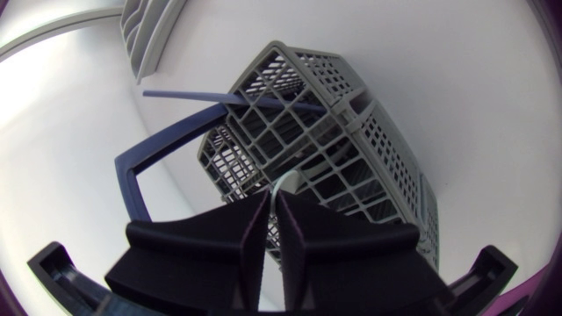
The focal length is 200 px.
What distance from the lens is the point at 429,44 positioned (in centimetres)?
12.8

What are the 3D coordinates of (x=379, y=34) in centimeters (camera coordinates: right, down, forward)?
(10.7, -10.8, 15.6)

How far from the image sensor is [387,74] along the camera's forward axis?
0.167 m

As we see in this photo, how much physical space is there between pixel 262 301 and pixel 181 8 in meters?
0.902

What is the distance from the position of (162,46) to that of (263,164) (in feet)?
1.364

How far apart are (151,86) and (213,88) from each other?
0.310 metres

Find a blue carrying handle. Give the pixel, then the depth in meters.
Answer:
[128, 165], 0.088 meters

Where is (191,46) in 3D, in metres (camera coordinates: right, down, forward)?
(-0.152, -0.182, 0.323)

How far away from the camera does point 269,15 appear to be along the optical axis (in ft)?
0.711

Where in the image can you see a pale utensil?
(285, 183)

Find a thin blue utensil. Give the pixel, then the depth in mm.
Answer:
(219, 99), 118 mm

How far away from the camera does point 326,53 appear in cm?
16.1

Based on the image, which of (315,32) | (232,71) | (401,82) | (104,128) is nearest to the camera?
(401,82)

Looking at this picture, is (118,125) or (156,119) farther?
(118,125)

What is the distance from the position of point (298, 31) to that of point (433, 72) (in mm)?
156

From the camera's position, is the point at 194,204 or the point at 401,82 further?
the point at 194,204

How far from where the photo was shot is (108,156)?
0.504 meters

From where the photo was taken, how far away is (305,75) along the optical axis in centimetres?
10.9

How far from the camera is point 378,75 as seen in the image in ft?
0.570

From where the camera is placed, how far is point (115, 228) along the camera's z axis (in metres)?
0.422
